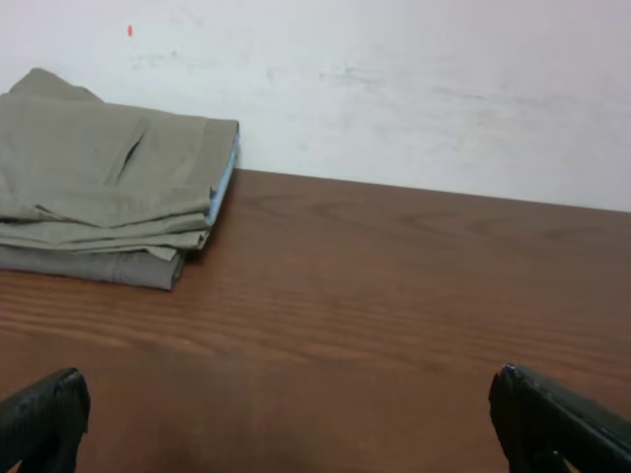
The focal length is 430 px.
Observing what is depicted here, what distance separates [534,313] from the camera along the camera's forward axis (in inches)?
16.54

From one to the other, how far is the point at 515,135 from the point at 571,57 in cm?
10.7

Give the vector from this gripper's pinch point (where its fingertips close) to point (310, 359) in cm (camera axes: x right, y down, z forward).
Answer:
(0.3, 5.9, 22.9)

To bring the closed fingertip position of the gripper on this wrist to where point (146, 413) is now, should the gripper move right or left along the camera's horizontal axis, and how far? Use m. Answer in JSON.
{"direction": "left", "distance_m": 0.100}

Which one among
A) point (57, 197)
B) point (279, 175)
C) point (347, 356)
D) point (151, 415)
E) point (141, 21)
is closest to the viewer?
point (151, 415)

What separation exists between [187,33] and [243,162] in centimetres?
17.5

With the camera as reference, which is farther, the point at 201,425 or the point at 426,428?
the point at 426,428

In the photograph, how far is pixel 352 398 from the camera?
0.982ft

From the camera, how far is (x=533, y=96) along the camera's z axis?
0.56 metres

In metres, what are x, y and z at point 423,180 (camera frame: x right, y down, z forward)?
(0.153, -0.079, 0.617)

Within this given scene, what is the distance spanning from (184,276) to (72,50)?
34.4cm

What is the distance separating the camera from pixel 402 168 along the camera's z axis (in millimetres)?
605

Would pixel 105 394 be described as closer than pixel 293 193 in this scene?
Yes

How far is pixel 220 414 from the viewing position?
27.1 cm

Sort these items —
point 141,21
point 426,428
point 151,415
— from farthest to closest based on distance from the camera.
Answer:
point 141,21, point 426,428, point 151,415

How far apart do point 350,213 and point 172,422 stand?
0.34 m

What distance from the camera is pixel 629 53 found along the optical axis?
0.54m

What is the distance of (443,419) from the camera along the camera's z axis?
0.30 meters

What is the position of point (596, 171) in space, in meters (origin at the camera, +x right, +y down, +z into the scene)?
(0.394, -0.092, 0.619)

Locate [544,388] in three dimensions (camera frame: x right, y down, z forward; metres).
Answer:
(0.043, 0.028, 0.081)

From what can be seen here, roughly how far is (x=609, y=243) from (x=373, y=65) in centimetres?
38.7

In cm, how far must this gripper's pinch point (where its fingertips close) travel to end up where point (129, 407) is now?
21.6

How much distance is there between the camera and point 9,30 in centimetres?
49.2

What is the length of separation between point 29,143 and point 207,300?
0.918 feet

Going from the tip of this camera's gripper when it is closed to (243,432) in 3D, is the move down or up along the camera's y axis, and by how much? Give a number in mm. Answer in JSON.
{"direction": "down", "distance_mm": 89}

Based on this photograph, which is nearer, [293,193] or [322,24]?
[322,24]

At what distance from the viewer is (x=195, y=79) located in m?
0.53
